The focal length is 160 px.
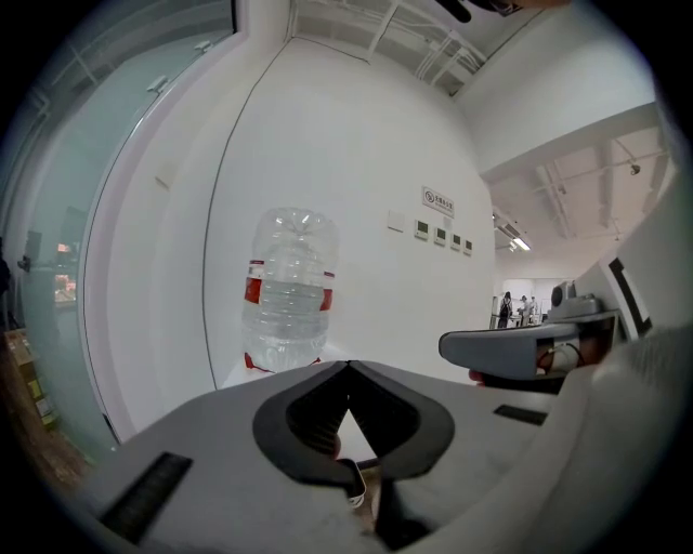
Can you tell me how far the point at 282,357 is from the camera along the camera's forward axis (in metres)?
0.37

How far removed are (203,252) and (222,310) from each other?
8.81 inches

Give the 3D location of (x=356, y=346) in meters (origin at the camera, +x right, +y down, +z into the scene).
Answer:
(0.041, 0.302, 0.671)

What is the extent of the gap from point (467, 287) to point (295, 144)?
122.5 centimetres

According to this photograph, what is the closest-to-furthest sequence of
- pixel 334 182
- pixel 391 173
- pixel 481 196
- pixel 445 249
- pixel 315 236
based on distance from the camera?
pixel 315 236 < pixel 334 182 < pixel 391 173 < pixel 445 249 < pixel 481 196

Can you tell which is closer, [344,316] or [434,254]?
[344,316]

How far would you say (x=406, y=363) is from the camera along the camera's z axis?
751mm

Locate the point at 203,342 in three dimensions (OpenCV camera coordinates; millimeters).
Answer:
(-541, 247, 470)

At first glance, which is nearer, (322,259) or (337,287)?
(322,259)

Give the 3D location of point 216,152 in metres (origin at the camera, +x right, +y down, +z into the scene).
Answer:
(-0.554, -0.530, 0.475)

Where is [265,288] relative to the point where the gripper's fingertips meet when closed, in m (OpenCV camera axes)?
(-0.196, -0.027, 0.244)

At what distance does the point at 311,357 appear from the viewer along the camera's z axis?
1.419ft

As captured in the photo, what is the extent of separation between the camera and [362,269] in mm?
682

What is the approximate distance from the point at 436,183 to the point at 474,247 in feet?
1.63

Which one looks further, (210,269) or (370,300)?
(370,300)

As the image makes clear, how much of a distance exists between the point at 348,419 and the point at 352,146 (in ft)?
4.32

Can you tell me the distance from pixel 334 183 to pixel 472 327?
3.953 feet

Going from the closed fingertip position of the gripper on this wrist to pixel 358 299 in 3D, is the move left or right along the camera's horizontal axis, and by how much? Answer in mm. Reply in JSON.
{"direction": "right", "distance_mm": 41}

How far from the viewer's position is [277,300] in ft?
1.17

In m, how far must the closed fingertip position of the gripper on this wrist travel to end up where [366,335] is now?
0.61

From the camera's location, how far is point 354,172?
2.206 feet

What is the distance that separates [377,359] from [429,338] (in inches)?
12.72

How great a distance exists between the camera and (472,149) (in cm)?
103.0

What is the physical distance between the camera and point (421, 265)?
0.78 m

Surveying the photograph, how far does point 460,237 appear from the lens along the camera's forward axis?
0.89 metres

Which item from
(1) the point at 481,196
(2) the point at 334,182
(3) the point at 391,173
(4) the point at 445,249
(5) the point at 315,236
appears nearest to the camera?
(5) the point at 315,236

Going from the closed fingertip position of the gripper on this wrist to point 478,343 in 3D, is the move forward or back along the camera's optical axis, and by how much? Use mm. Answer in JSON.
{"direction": "back", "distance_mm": 19}
